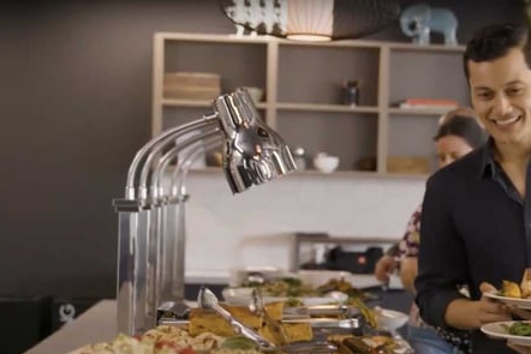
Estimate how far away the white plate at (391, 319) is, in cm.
398.6
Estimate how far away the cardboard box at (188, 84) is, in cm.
732.4
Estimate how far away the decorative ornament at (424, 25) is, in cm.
749.6
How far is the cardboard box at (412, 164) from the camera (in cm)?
753.9
